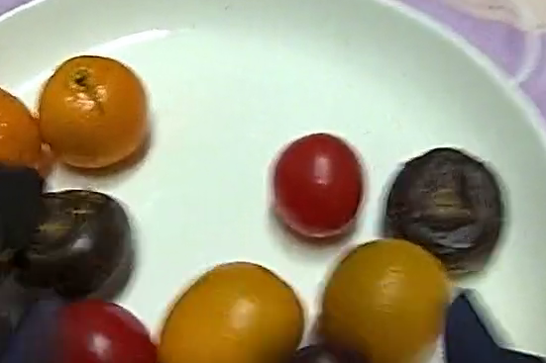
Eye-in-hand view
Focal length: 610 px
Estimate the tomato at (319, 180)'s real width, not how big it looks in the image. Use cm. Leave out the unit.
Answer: 2.7
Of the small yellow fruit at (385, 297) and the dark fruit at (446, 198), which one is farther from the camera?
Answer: dark fruit
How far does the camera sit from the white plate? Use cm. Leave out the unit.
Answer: 24.7
